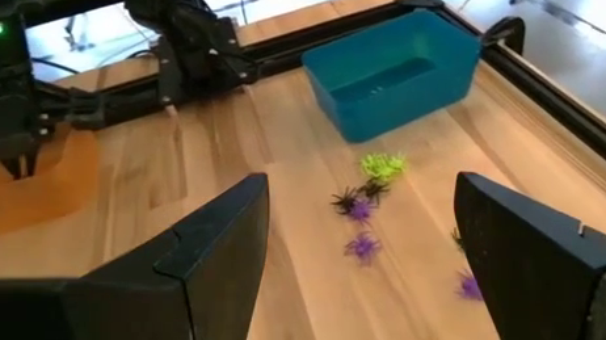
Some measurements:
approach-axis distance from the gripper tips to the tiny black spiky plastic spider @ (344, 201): 27 centimeters
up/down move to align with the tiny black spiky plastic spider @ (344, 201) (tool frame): down 17 centimeters
